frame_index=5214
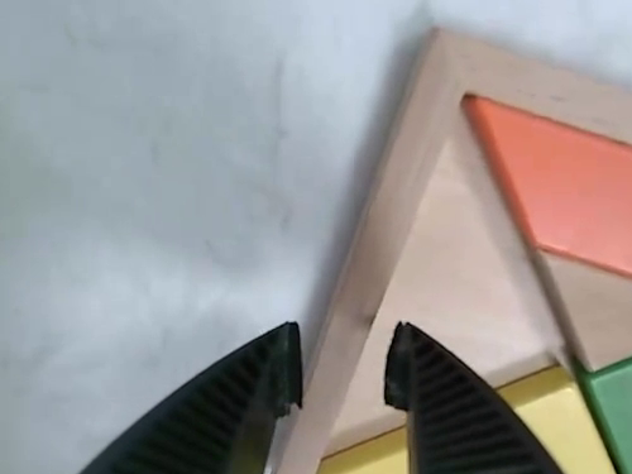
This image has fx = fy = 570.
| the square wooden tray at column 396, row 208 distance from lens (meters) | 0.120 |
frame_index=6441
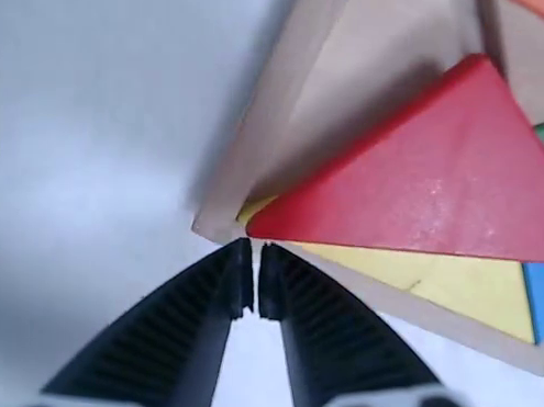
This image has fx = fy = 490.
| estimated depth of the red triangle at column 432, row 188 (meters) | 0.132 |
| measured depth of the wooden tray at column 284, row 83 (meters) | 0.125 |
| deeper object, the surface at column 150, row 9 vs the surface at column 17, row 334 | surface at column 17, row 334 |
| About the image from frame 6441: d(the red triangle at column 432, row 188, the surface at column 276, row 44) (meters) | 0.055 |
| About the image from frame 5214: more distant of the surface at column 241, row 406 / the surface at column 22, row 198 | surface at column 22, row 198 |
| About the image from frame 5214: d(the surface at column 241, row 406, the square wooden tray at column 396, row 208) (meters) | 0.051 |
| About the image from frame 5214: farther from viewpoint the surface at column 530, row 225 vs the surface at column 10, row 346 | surface at column 10, row 346 |
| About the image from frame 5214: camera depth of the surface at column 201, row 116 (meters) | 0.123 |
